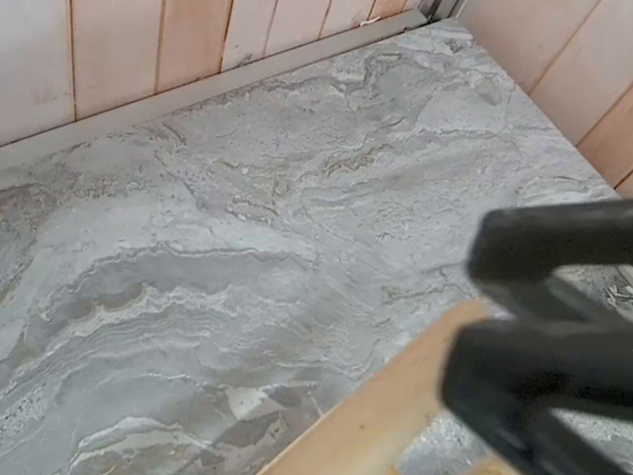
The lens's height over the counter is 0.39 m.
